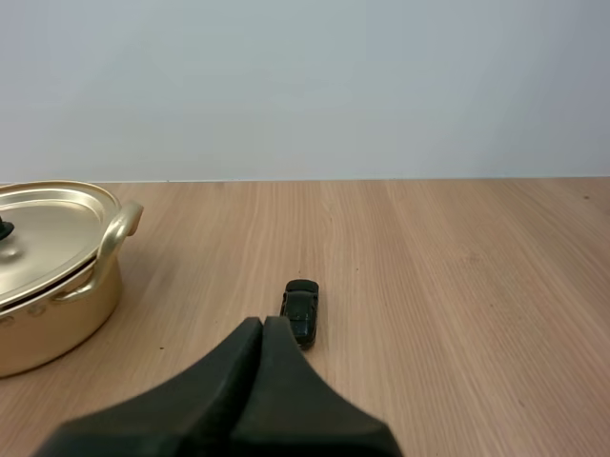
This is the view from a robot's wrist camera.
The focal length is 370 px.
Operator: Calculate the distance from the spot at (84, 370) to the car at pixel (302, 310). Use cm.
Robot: Looks like 15.6 centimetres.
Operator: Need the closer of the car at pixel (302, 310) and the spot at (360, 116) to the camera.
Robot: The car at pixel (302, 310).
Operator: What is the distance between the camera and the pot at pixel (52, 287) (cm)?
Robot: Its depth is about 22.6 centimetres.
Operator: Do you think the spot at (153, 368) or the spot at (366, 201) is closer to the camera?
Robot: The spot at (153, 368).
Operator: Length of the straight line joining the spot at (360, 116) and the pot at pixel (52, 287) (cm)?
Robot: roughly 35.2 centimetres
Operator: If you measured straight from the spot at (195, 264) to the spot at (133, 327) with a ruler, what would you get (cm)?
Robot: About 8.2 centimetres apart.
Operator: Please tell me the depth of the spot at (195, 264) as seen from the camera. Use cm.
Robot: Estimated at 34.7 centimetres.
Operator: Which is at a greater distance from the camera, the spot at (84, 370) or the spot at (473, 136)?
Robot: The spot at (473, 136) is deeper.
